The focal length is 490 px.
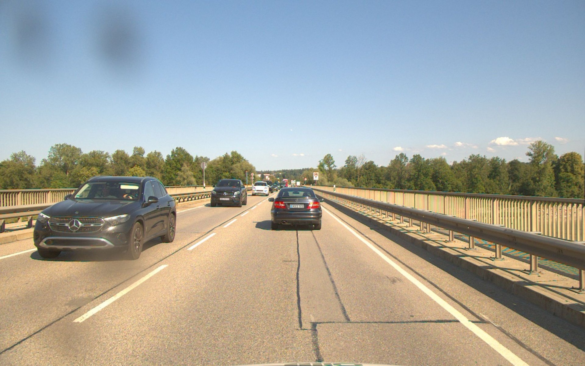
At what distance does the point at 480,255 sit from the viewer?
9.49m

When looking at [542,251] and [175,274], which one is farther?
[175,274]

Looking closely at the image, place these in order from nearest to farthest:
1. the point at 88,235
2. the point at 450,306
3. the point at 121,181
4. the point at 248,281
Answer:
the point at 450,306 → the point at 248,281 → the point at 88,235 → the point at 121,181

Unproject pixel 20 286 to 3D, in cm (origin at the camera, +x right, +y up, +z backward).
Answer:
(-398, -146, -709)

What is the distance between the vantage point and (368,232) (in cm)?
1603

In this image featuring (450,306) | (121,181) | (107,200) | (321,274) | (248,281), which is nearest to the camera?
(450,306)

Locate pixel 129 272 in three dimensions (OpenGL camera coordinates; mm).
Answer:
(-2885, -1505, -8437)

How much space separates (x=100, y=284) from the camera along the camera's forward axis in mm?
7439

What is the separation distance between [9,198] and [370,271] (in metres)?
11.9

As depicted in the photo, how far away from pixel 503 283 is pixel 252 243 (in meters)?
6.76

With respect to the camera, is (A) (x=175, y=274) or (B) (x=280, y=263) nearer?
(A) (x=175, y=274)

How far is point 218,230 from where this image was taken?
1603cm

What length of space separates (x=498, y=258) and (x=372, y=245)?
151 inches

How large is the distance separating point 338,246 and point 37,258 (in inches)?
261

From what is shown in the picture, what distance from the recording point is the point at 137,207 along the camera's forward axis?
10024 millimetres

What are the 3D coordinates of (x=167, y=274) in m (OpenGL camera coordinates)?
(-2.18, -1.51, -8.27)

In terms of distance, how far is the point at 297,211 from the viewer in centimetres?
1536

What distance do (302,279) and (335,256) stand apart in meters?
2.82

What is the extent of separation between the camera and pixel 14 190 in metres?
15.0

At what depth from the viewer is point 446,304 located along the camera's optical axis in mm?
6339

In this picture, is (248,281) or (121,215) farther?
(121,215)

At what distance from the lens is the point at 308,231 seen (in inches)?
631

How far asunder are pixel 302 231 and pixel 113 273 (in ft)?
27.3
